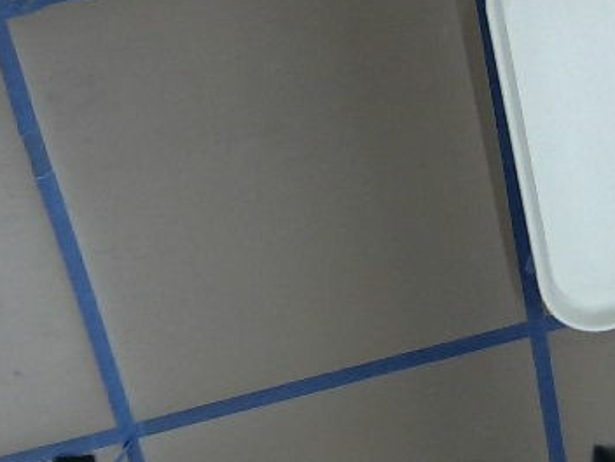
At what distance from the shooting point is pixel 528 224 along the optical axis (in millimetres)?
443

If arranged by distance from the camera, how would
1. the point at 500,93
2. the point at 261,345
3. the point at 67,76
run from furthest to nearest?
1. the point at 261,345
2. the point at 500,93
3. the point at 67,76

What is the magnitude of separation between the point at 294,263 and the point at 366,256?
39mm

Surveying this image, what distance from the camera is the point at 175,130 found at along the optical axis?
414 mm

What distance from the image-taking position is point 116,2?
1.278 feet

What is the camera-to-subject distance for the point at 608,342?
483mm

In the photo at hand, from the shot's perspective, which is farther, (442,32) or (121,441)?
(121,441)

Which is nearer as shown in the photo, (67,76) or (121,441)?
(67,76)

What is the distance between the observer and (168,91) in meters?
0.407

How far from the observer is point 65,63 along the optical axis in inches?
15.62

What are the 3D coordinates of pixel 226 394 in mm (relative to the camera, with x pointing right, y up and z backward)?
(-46, -92, -467)

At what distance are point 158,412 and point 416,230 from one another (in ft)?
0.585

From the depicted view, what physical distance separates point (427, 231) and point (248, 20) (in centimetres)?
14.9

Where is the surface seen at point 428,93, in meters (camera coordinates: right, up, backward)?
(0.063, 0.071, -0.421)

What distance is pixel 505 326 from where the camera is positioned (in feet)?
1.546

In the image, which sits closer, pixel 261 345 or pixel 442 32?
pixel 442 32

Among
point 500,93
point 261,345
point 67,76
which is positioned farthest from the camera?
point 261,345

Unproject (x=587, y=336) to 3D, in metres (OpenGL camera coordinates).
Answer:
(0.162, -0.061, -0.480)

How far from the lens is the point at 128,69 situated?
401mm

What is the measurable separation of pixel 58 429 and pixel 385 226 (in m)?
0.217

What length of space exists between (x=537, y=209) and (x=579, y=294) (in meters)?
0.060

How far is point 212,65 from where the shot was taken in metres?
0.405

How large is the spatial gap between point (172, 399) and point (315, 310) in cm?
9.6
